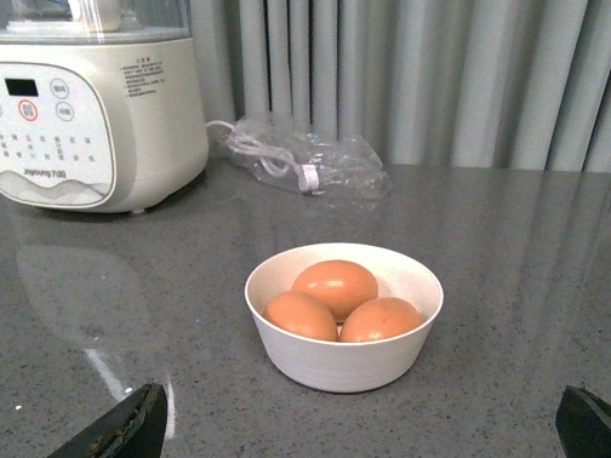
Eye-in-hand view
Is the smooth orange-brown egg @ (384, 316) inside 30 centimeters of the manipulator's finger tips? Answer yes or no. Yes
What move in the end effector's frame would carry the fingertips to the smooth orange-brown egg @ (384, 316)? 3.0 centimeters right; 7.7 centimeters down; 15.0 centimeters forward
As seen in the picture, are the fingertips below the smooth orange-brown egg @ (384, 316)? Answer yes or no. Yes
